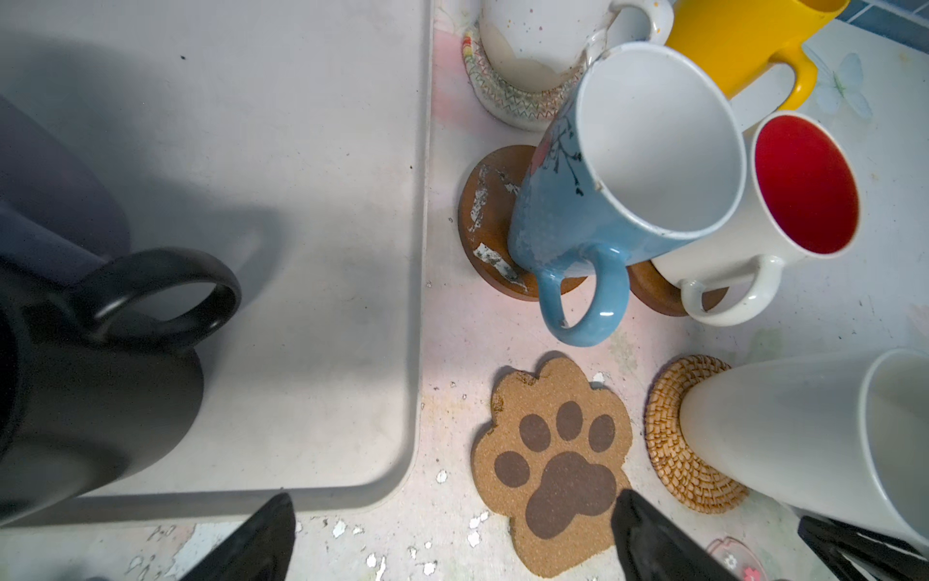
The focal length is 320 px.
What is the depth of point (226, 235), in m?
0.195
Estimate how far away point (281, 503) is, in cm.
8.7
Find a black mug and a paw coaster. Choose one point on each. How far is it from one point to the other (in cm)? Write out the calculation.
Black mug: pixel (101, 382), depth ≈ 11.6 cm
Paw coaster: pixel (549, 454), depth ≈ 21.7 cm
Gap in the image plane ≈ 20.1 cm
Depth gap = 21.7 − 11.6 = 10.1 cm
Straight-line distance = √(gap in the image plane² + depth gap²) = √(20.1² + 10.1²) = 22.5 cm
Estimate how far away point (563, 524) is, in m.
0.212
